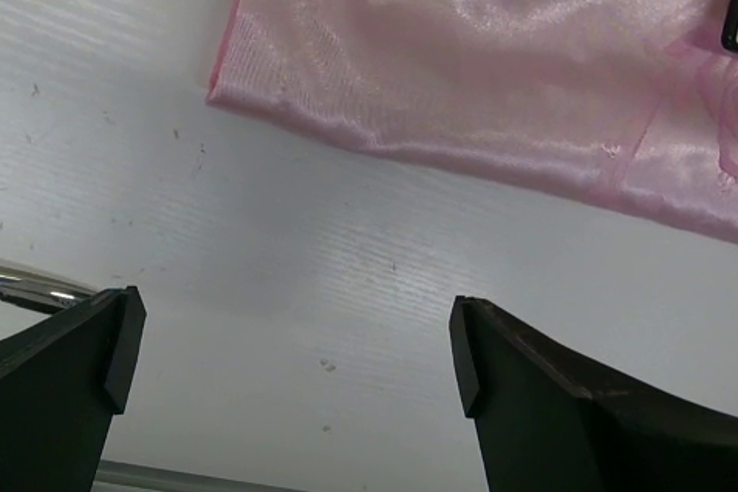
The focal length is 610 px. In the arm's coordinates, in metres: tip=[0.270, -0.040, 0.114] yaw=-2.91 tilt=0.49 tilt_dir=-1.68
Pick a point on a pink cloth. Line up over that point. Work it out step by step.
Pink cloth: pixel (500, 20)
Going straight down, the gripper lands at: (258, 173)
Error right in the picture ≈ 0.091 m
Error up in the picture ≈ 0.059 m
Picture right, in the arm's axes = (cos(yaw), sin(yaw)) = (cos(-2.91), sin(-2.91)) = (-0.973, -0.230)
Picture up, in the arm's axes = (-sin(yaw), cos(yaw)) = (0.230, -0.973)
Move = error right × picture right + error up × picture up = 0.091 × (-0.973, -0.230) + 0.059 × (0.230, -0.973) = (-0.075, -0.078) m
Goal = tip + move = (0.270, -0.040) + (-0.075, -0.078) = (0.195, -0.118) m
Distance to move = √((-0.075)² + (-0.078)²) = 0.108 m
Already lined up (within 0.02 m)? 0.108 ≥ 0.02, so no
